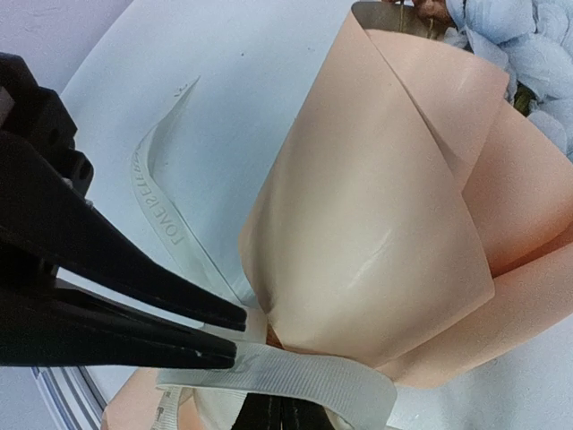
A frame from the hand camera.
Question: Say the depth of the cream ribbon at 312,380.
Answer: roughly 7.2 centimeters

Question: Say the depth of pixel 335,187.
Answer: roughly 8.3 centimeters

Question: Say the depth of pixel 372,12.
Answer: roughly 10.8 centimeters

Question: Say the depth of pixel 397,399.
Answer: roughly 14.3 centimeters

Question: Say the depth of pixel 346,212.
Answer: roughly 8.0 centimeters

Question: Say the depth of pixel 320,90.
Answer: roughly 9.6 centimeters

